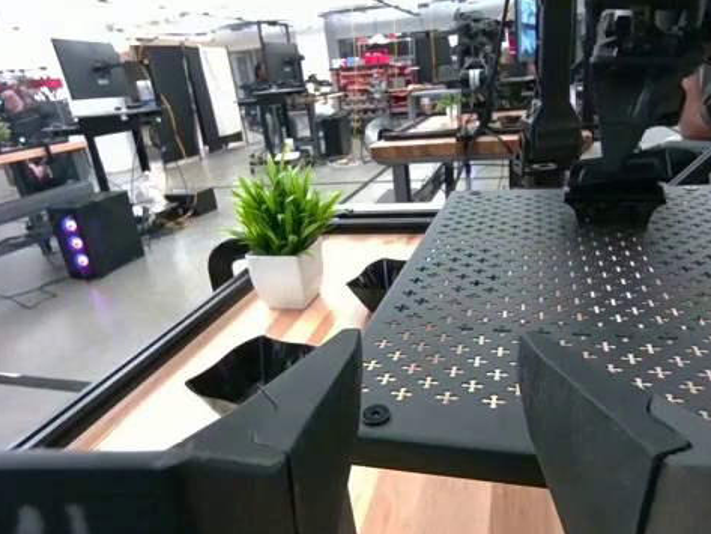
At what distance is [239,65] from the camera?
4851 millimetres

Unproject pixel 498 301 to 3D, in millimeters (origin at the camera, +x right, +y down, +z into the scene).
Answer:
(74, 18, 244)

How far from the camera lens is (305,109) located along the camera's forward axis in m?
4.83

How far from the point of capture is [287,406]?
0.230 ft

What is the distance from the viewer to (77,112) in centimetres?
373.1

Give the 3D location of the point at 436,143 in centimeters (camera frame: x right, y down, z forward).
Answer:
(28.8, -43.2, 169.2)

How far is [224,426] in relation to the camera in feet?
0.21

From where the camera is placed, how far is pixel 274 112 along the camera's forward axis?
4908 mm

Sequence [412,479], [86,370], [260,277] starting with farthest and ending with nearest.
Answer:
1. [86,370]
2. [260,277]
3. [412,479]

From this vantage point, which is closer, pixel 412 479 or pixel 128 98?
pixel 412 479

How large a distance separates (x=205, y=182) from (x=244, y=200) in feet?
15.22

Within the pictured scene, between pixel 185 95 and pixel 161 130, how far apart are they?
0.41 metres

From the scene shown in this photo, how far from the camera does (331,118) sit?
4.79 m

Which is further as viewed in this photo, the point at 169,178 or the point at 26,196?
the point at 169,178

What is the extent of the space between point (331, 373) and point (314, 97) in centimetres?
498.1

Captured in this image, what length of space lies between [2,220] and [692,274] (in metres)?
4.08

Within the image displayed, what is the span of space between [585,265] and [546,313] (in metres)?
0.06

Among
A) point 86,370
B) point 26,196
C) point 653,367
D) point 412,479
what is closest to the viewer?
point 653,367

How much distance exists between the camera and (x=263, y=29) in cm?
469.0

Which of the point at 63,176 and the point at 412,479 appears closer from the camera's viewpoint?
the point at 412,479

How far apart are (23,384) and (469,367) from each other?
9.139 ft

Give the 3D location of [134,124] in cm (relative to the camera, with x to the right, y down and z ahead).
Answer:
(-175.1, -114.1, 407.6)

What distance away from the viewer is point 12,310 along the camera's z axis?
3.31m
